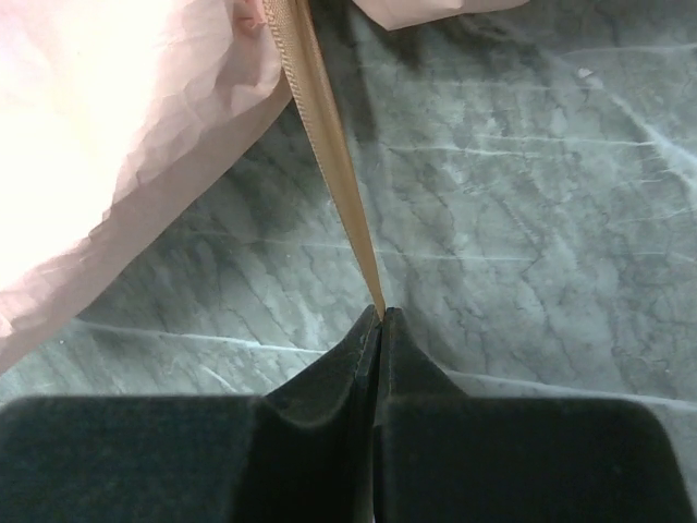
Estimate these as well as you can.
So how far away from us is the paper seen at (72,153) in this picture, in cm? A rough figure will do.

12 centimetres.

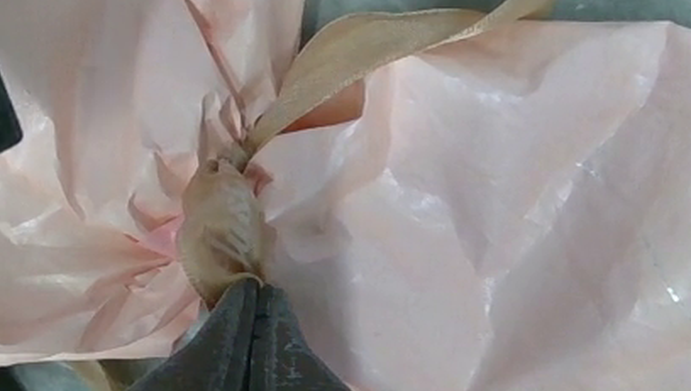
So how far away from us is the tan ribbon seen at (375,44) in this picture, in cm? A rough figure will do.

16 centimetres.

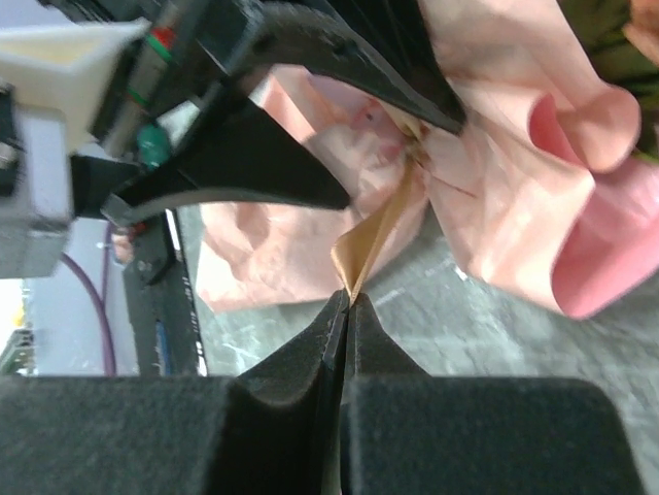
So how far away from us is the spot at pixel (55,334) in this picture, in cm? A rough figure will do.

71 centimetres.

